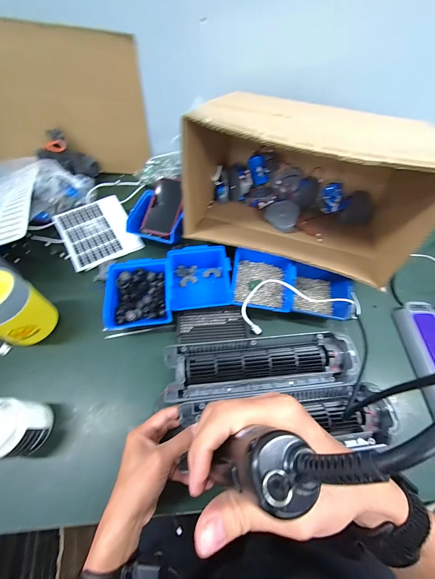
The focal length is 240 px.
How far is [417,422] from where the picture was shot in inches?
15.76

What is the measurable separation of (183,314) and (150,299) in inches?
3.20

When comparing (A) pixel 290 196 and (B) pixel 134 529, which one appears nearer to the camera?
(B) pixel 134 529

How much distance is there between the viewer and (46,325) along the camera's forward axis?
0.443 meters

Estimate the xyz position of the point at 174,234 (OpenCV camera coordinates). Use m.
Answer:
(-0.096, -0.123, 0.525)

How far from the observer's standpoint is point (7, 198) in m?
0.556

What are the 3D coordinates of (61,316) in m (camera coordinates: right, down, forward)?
(-0.321, 0.056, 0.484)

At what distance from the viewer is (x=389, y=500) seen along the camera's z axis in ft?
0.555

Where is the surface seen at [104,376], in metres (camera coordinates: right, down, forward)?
(-0.204, 0.157, 0.424)

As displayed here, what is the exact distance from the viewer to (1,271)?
14.64 inches

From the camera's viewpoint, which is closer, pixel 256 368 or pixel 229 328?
pixel 256 368

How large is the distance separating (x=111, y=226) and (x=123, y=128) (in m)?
0.280

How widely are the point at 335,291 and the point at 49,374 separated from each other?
0.602m

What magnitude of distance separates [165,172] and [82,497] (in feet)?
2.485

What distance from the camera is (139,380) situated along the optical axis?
1.344 ft

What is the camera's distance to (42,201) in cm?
56.1

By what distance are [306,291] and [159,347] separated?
0.331m

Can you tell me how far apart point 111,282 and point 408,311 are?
597 mm

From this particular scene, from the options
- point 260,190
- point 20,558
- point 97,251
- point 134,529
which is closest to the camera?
point 134,529

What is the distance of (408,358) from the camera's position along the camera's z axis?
1.498 feet

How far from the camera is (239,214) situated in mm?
599

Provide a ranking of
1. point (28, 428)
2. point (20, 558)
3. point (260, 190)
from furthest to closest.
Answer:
point (20, 558)
point (260, 190)
point (28, 428)
